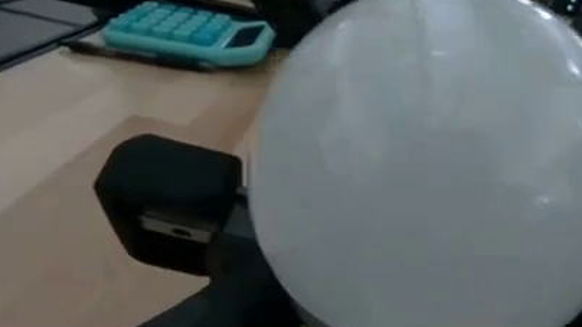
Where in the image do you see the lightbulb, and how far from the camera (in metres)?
[445, 169], 0.054 metres

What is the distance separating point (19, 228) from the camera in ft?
0.840

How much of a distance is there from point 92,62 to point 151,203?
0.347m

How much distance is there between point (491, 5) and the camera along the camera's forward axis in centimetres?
6.0

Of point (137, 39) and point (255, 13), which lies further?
point (255, 13)

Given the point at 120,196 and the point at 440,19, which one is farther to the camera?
the point at 120,196

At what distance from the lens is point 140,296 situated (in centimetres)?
22.4

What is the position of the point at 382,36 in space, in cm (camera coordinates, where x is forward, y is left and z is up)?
(6.0, -1.2, 1.7)

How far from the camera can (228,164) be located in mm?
156

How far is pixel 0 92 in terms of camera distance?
38.0 cm

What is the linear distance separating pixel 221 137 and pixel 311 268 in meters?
0.303

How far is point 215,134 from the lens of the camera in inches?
14.17

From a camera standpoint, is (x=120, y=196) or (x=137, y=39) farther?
(x=137, y=39)

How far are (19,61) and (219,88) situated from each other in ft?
0.543

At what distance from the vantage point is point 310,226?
60 mm

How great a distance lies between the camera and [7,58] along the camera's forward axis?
0.436 metres

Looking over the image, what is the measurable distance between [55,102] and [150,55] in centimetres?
11.2

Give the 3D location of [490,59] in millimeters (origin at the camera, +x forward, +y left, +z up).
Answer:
(56, -25, 13)
